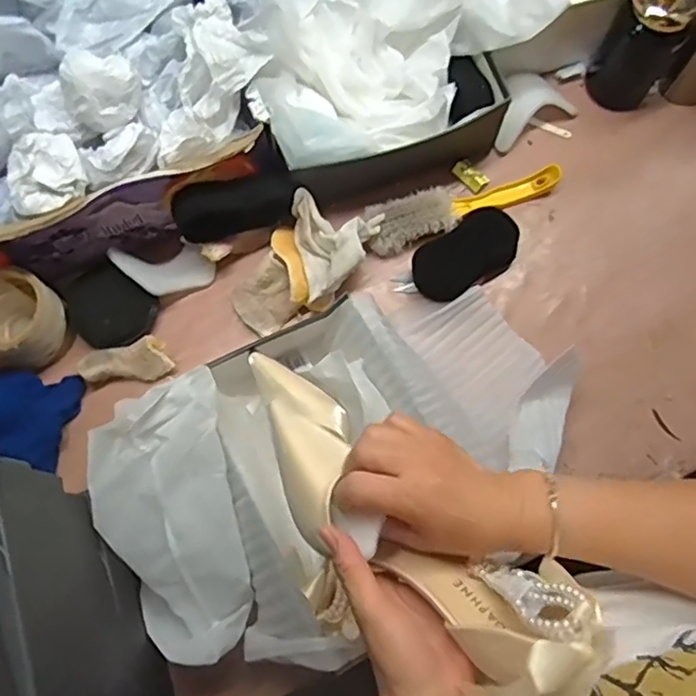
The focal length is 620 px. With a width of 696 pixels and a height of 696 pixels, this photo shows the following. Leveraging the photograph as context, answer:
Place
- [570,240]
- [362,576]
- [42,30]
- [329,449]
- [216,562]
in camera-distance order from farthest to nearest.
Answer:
1. [570,240]
2. [42,30]
3. [216,562]
4. [329,449]
5. [362,576]

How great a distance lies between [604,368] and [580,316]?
6.3cm

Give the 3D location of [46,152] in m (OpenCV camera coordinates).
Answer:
(-0.277, -0.179, 0.570)

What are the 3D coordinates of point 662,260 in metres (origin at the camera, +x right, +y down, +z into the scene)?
(0.362, -0.101, 0.717)

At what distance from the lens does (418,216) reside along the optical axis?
702 mm

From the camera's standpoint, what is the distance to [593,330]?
69.8 centimetres

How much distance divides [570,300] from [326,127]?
0.329 m

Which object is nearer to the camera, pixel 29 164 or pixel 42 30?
pixel 29 164

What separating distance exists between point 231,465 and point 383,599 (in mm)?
224

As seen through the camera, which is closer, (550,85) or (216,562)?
(216,562)

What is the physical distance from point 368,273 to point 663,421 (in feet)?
1.185

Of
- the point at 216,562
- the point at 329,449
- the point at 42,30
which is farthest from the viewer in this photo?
the point at 42,30

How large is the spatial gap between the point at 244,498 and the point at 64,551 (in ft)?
0.502

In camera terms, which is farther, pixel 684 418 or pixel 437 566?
pixel 684 418

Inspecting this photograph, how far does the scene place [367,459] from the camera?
1.330 ft

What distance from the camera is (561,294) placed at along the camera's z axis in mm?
704

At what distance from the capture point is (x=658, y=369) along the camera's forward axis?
2.255 ft

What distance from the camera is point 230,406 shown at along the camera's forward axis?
619mm

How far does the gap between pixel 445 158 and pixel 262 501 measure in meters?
0.454

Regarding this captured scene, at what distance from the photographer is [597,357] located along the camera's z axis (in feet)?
2.264

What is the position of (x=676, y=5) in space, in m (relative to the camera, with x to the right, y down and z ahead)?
(0.343, -0.358, 0.650)

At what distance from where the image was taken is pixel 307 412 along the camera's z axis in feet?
1.951

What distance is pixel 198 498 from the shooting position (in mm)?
533
